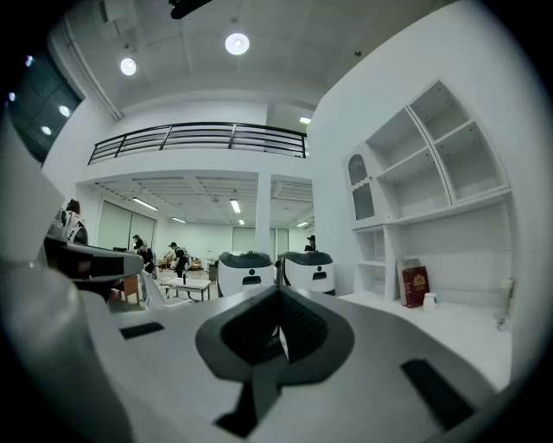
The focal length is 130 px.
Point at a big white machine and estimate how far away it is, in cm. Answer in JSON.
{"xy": [244, 270], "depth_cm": 112.4}
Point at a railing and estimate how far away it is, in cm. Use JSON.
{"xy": [199, 137], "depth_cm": 238.4}
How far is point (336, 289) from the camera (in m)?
1.521
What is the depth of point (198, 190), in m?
3.143
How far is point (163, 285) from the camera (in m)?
1.679
